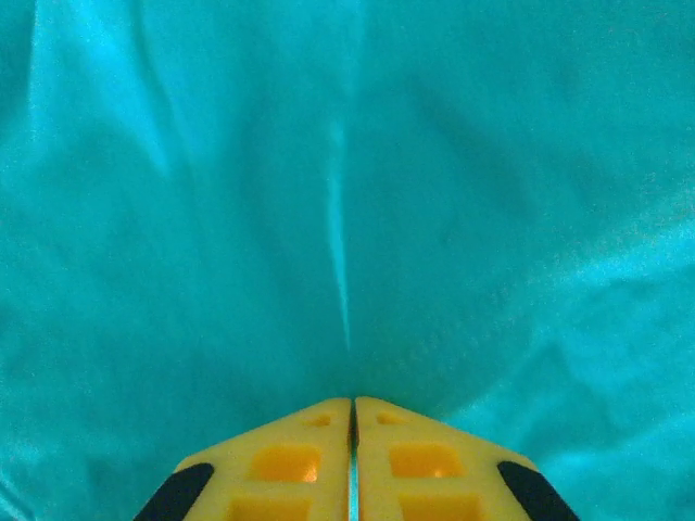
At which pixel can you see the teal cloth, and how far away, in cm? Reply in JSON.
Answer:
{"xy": [326, 163], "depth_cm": 8.8}

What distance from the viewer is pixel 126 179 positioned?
0.092 metres

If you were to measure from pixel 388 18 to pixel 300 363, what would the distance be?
0.075m

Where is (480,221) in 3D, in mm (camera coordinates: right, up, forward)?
(27, 7, 89)

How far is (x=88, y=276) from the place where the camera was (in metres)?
0.097

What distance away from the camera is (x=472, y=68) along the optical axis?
3.20 inches

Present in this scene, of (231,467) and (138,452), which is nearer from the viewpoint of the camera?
(231,467)

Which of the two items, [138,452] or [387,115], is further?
[138,452]

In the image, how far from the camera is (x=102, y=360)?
0.102m

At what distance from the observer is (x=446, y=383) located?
0.099m

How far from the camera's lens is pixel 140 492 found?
0.111m

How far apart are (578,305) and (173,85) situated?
0.098 metres

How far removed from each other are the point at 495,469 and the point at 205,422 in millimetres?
73

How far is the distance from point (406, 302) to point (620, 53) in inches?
2.51

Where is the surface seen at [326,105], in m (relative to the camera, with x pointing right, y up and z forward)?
(-0.005, 0.030, 0.085)

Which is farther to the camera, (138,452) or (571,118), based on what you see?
(138,452)

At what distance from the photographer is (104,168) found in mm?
91

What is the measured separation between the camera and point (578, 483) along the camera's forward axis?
0.108 m
